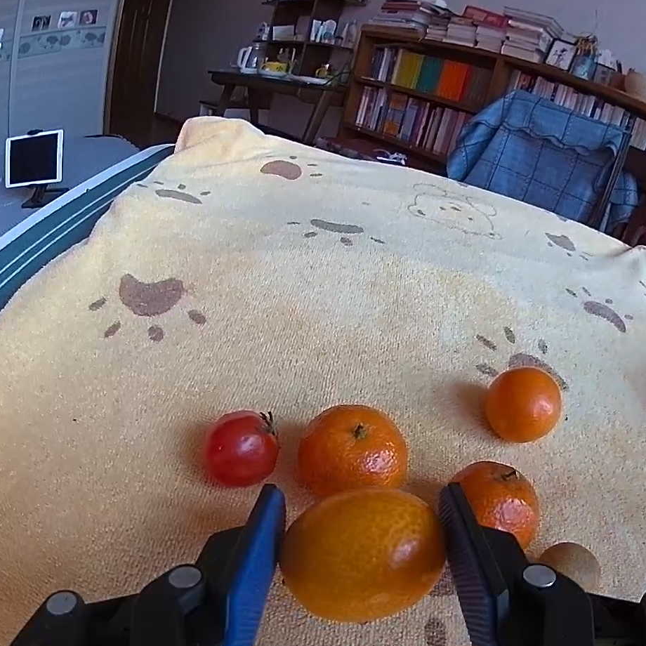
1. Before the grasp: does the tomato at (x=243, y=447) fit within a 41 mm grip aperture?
Yes.
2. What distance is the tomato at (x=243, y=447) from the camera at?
146 mm.
